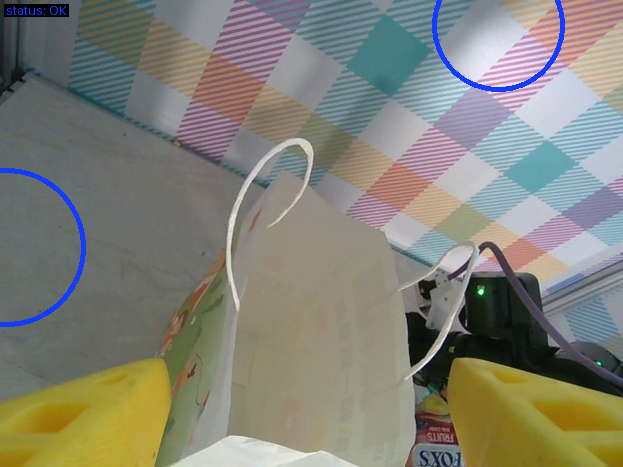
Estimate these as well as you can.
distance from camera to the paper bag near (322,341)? 37.7cm
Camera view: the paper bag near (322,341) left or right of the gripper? right
